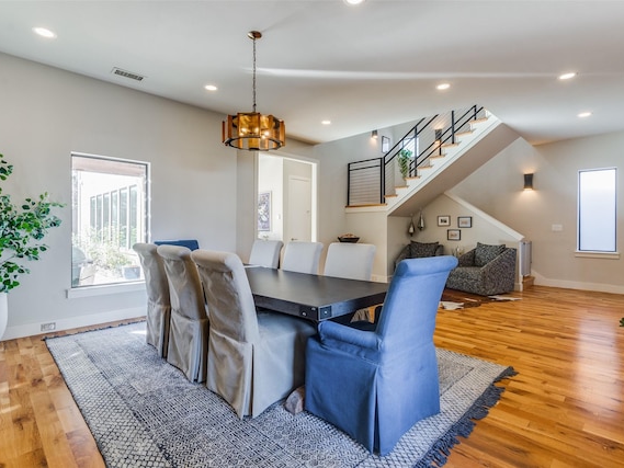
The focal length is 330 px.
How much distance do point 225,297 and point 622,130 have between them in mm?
7409

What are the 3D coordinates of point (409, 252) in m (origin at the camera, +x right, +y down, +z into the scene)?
(2.18, 0.42, 7.45)

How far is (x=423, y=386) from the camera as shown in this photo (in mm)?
1957

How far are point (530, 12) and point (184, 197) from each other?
4197mm

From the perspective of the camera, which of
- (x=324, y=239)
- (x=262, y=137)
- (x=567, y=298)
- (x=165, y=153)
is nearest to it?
(x=262, y=137)

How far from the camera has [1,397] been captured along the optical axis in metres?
2.24

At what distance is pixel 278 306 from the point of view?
2092 millimetres

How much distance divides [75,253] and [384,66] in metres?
4.01

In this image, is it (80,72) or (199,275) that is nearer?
(199,275)

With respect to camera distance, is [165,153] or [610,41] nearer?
[610,41]

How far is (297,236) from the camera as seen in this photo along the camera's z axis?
727 centimetres

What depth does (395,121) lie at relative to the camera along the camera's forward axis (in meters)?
5.20

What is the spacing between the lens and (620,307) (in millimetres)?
4836

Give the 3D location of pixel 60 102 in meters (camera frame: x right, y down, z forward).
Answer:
(-2.77, -1.45, 3.67)

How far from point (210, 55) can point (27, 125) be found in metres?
2.07

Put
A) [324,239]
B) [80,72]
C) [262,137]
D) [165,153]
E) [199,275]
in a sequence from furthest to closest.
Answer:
[324,239] → [165,153] → [80,72] → [262,137] → [199,275]

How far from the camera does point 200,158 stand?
480cm

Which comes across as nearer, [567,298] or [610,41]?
[610,41]

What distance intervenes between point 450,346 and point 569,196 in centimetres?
510

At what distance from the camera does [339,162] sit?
290 inches

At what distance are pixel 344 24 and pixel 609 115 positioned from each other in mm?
4770

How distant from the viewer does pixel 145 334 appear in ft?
11.6

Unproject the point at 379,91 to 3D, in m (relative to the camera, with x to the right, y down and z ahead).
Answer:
(0.83, -1.74, 4.07)
